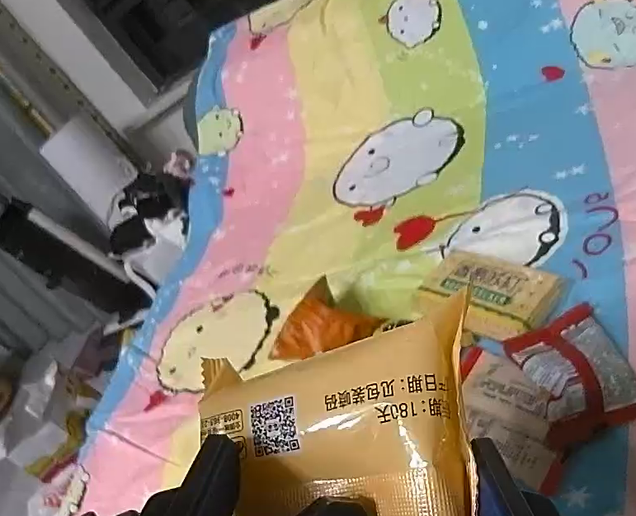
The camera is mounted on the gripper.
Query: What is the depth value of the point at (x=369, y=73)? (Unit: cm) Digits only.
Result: 61.6
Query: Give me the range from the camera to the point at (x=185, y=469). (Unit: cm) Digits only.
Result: 38.6
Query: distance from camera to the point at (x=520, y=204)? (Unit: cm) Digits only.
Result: 39.4
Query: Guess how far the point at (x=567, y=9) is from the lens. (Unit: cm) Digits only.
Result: 48.0
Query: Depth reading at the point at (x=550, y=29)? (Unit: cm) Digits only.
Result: 49.7
